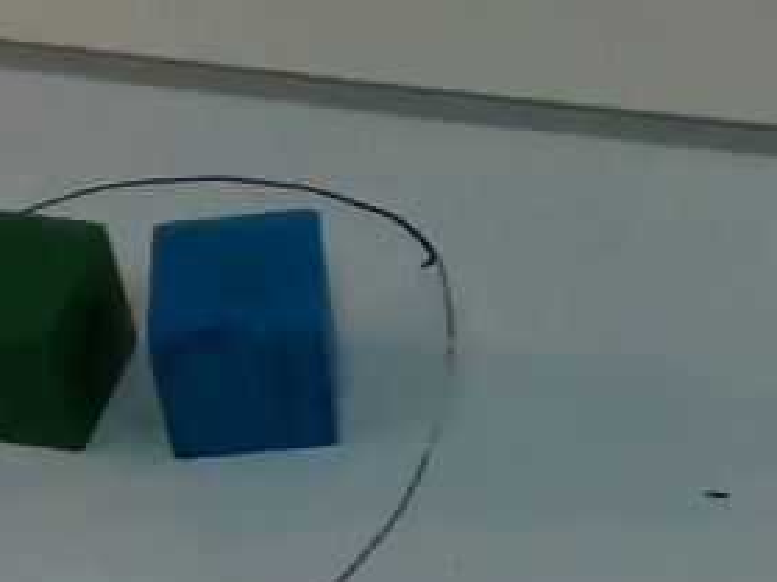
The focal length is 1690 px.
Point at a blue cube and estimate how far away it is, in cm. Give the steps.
Position in the image: (240, 296)
Endpoints: (228, 219), (251, 452)
Size in pixels = sqrt((251 - 228)^2 + (452 - 219)^2) = 234 px
Real size ≈ 6.9 cm
Distance from the camera = focal length * real size / size in pixels = 1690 * 6.9 / 234 = 49.8 cm
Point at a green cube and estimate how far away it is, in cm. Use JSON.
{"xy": [6, 324], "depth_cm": 47.6}
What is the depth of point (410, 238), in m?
0.571
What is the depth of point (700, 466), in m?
0.497
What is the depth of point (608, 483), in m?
0.495
